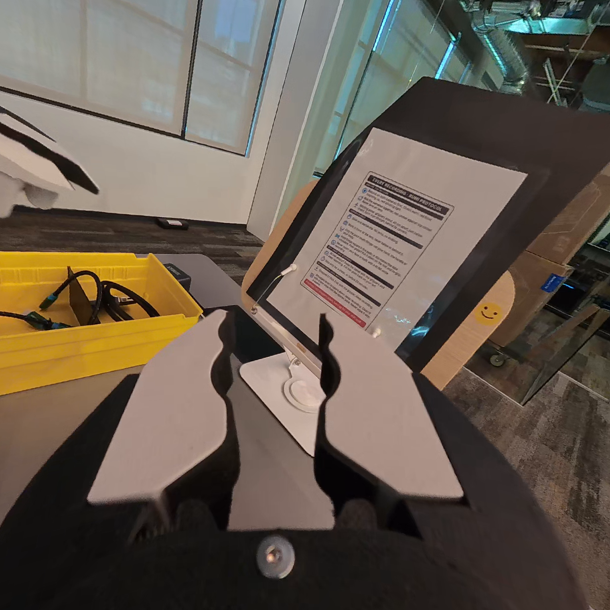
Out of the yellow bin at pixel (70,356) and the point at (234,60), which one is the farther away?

the point at (234,60)

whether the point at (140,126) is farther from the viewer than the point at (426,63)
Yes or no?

no

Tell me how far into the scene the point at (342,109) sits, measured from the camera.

417 centimetres

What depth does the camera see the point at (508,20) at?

369 centimetres

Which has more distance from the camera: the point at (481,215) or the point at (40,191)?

the point at (481,215)

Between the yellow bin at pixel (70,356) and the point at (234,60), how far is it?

341 centimetres

